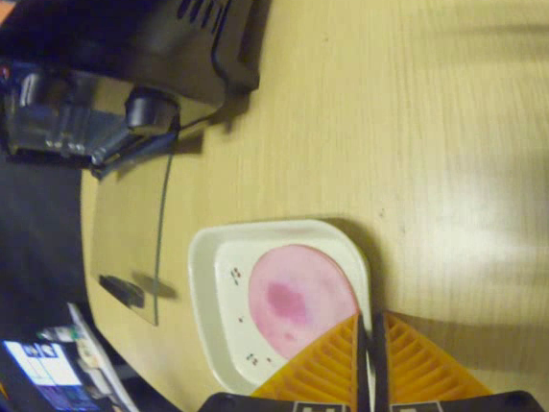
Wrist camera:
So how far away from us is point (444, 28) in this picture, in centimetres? About 12.0 centimetres.
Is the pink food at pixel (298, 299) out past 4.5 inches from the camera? Yes.
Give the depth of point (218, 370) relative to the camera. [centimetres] About 21.4 centimetres.
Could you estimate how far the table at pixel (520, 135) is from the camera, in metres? About 0.098 metres.
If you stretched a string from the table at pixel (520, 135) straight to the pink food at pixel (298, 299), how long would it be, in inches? About 5.9 inches.
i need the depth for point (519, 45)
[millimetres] About 93 millimetres.
